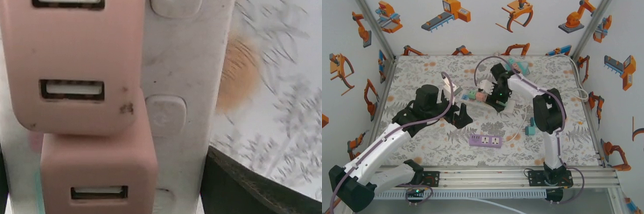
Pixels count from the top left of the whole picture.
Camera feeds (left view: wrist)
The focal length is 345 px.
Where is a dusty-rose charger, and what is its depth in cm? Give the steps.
Position in the image: (99, 195)
Edges: (42, 191), (156, 177)
Size in the image = sqrt((156 - 42)^2 + (191 - 177)^2) = 115 px
Actual size ≈ 3.0 cm
Depth = focal length * actual size / size in the image = 345 * 3.0 / 115 = 9.0 cm
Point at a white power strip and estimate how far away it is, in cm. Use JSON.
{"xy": [218, 73], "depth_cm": 11.2}
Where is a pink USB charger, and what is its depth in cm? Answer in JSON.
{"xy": [69, 21], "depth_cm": 6.8}
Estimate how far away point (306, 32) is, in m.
0.150
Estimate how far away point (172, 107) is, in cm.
11.7
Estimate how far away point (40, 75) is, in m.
0.074
